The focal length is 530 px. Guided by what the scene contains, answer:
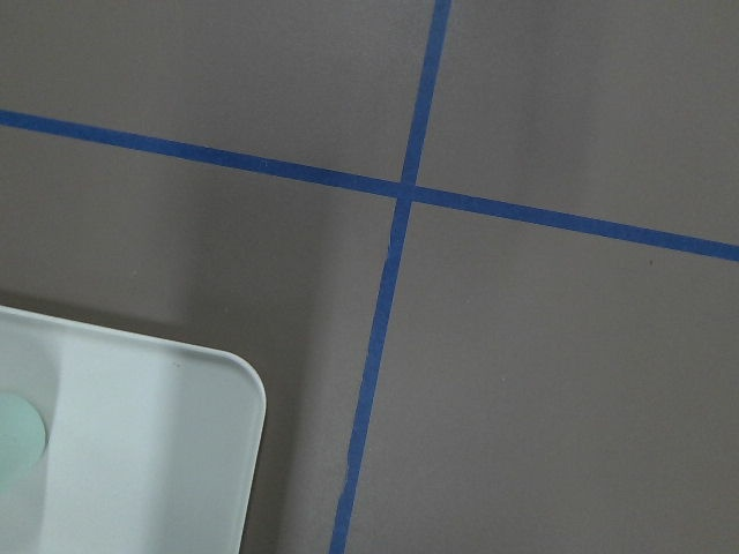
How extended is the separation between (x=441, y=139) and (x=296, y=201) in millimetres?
104

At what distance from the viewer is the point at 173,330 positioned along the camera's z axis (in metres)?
0.355

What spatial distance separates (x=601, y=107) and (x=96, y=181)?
13.16 inches

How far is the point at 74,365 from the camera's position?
35.3cm

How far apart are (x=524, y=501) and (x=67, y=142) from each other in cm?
38.6

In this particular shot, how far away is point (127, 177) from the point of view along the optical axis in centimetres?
35.2

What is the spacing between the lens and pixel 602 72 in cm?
34.4

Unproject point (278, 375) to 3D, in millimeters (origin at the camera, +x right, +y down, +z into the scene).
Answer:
(-61, 67, 355)

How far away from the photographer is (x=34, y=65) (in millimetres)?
350

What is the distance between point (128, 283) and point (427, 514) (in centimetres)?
25.2

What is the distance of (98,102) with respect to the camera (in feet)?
1.150

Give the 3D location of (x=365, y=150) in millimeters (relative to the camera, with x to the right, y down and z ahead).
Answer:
(-3, -81, 349)

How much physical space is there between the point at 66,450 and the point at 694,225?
441 mm

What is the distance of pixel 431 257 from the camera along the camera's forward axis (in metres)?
0.351

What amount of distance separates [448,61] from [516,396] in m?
0.224

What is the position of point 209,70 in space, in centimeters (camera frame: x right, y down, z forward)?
(-10.5, -13.4, 34.9)

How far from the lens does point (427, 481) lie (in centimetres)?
35.6

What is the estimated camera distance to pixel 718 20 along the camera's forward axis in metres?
0.342
